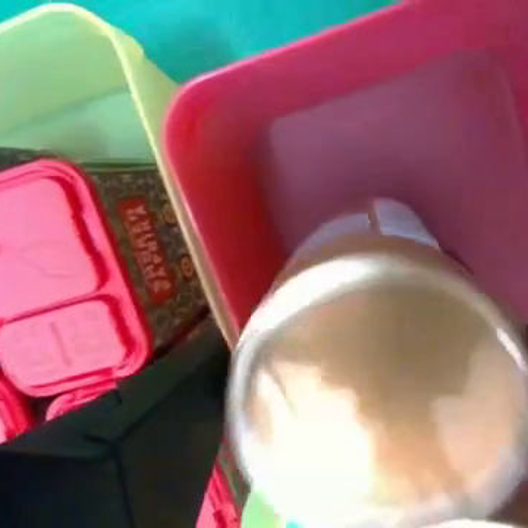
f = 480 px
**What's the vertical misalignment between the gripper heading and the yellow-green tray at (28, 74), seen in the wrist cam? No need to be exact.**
Shift 63 mm up to line up.

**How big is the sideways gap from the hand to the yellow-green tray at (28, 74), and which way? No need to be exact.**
Just about 109 mm left.

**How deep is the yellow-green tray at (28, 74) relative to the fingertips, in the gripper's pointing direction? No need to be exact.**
Something like 72 mm.

